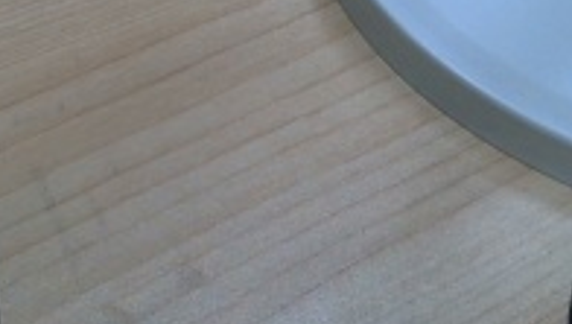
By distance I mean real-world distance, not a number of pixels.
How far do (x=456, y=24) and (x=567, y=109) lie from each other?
0.103ft

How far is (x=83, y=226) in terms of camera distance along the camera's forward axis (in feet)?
0.44

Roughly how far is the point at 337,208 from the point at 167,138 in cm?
4.2

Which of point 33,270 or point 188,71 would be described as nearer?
point 33,270

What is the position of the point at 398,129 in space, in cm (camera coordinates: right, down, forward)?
(2.6, -0.7, 15.2)

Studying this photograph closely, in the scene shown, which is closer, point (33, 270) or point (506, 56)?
point (33, 270)

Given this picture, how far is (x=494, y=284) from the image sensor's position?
134 mm

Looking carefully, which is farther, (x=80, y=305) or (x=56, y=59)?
(x=56, y=59)

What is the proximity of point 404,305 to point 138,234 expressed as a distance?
0.06 meters

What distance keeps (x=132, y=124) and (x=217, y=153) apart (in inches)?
0.86

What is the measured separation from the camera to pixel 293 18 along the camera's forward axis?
168 mm

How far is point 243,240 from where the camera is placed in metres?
0.14

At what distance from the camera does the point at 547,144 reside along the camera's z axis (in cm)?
14.3

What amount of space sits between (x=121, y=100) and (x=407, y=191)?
70mm

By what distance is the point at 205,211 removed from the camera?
0.14 m

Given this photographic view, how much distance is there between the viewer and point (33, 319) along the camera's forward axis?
12.2cm

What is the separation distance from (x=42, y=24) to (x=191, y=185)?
0.06 metres

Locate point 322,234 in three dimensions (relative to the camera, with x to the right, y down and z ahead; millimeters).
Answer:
(7, 16, 136)

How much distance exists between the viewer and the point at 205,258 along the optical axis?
13.2 centimetres

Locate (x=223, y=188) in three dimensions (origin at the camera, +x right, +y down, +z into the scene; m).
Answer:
(-0.014, 0.006, 0.141)

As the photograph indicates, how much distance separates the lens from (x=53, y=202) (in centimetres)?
13.6
